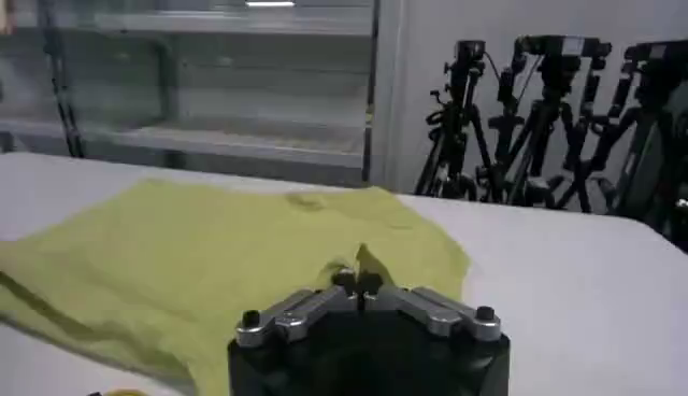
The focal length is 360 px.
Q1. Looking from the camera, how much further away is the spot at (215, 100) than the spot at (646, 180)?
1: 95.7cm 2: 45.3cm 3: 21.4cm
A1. 2

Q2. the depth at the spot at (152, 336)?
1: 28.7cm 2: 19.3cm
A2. 1

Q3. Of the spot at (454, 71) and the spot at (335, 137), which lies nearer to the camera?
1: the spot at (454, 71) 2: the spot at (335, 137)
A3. 1

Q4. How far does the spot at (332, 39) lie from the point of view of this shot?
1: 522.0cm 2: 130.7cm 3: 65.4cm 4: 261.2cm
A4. 2

